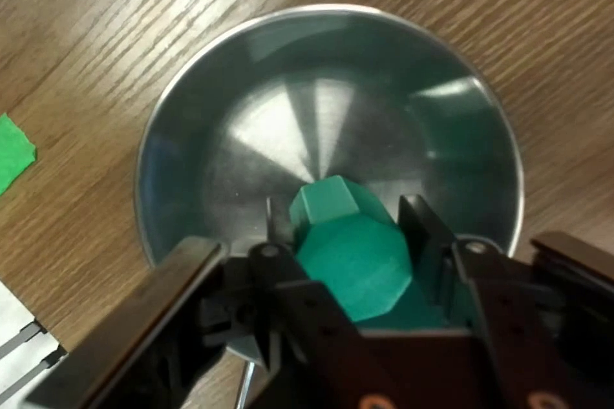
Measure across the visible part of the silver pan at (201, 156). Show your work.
Actual size ≈ 13.3 cm
Opposite edges: (143, 137), (509, 124)
Size in pixels = sqrt((509 - 143)^2 + (137 - 124)^2) = 366 px
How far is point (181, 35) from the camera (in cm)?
19.2
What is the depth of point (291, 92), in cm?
18.9
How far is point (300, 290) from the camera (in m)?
0.101
